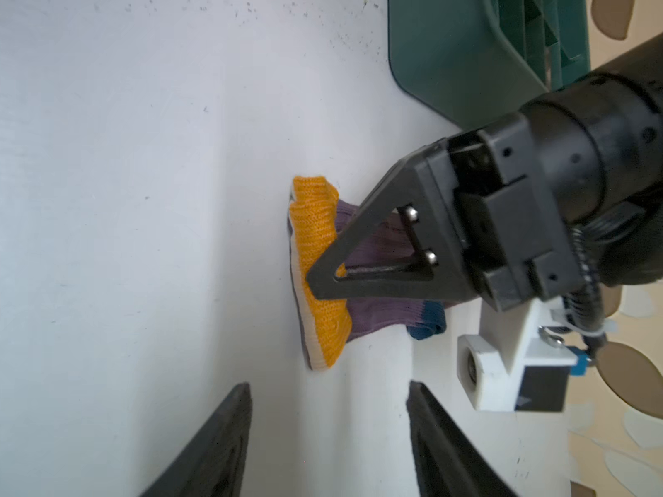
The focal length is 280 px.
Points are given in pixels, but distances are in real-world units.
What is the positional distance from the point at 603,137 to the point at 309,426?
7.72 inches

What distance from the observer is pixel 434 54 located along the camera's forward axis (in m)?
0.209

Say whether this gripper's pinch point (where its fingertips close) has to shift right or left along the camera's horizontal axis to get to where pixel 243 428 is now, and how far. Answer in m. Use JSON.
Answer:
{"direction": "left", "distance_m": 0.025}

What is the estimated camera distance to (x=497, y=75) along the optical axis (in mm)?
217

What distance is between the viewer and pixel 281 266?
166 millimetres

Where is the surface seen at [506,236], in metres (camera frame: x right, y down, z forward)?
(0.064, -0.004, 0.103)

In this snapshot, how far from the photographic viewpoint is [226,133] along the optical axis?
0.486 ft

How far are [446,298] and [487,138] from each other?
6.8 cm

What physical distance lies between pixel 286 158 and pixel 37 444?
0.159 meters

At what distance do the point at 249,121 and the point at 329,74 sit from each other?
7.6 cm

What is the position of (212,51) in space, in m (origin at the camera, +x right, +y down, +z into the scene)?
(-0.064, -0.098, 0.145)

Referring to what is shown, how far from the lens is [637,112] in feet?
0.354

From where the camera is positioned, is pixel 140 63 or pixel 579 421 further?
pixel 579 421

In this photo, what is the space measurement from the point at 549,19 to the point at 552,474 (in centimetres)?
59.9

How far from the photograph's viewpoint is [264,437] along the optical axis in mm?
155

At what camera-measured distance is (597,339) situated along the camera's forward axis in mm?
146

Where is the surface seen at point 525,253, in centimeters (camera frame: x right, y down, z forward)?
(7.1, 0.1, 10.4)

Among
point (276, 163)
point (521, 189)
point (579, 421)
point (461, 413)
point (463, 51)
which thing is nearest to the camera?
point (521, 189)

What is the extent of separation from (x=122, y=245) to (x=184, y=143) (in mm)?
53

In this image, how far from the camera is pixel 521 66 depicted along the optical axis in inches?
8.06

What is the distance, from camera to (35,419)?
0.334 feet

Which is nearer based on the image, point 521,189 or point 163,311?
point 521,189

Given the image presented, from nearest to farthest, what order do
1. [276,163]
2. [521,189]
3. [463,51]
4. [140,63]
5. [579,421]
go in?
[521,189], [140,63], [276,163], [463,51], [579,421]

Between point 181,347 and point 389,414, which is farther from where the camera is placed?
point 389,414

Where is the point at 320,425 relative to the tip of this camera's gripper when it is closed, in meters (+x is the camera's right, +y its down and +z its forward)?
(-0.005, 0.056, 0.082)

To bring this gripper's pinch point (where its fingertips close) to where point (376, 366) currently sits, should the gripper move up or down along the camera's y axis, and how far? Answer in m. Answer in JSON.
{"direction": "down", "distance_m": 0.034}

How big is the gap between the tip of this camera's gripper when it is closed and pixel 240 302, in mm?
74
